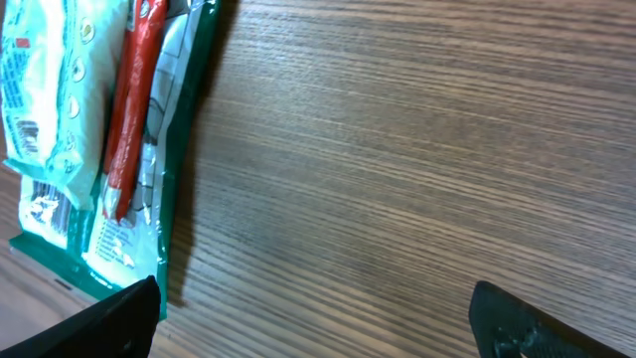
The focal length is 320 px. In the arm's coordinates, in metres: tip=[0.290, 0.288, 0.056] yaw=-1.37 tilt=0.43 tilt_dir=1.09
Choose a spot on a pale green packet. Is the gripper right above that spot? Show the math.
Pale green packet: at (102, 255)
Spot straight below the gripper: (361, 229)
Offset right in the image: about -0.169 m
Offset up in the image: about -0.035 m
Image right, in the arm's axes = (cos(yaw), sin(yaw)) = (cos(-1.37), sin(-1.37)) = (0.199, -0.980)
Image up, in the arm's axes = (-sin(yaw), cos(yaw)) = (0.980, 0.199)
Move = offset right * image right + offset up * image up = -0.169 * (0.199, -0.980) + (-0.035) * (0.980, 0.199) = (-0.068, 0.159) m
New position = tip + move = (0.290, 0.288) + (-0.068, 0.159) = (0.222, 0.447) m
Length of the move = sqrt((-0.068)^2 + 0.159^2) = 0.173 m
Lined up (within 0.02 m)? 0.173 >= 0.02, so no
